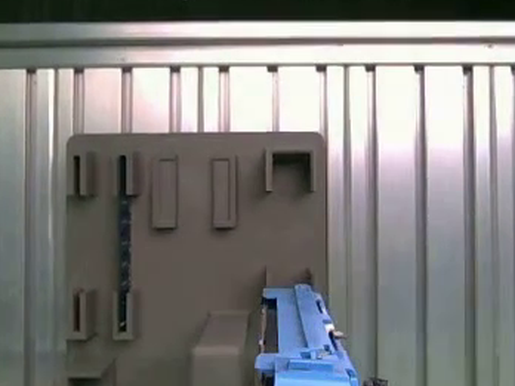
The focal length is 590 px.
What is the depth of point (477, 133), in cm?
47.4
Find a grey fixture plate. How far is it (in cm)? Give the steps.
Position in the image: (194, 255)
Endpoints: (66, 273), (326, 271)
Apparent size = sqrt((326 - 66)**2 + (273 - 271)**2) = 260 px
Real size ~ 20.6 cm
Depth = focal length * real size / apparent size = 590 * 20.6 / 260 = 46.7 cm
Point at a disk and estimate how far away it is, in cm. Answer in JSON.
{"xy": [312, 382], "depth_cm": 13.4}
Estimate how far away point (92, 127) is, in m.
0.474
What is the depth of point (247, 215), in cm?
46.2
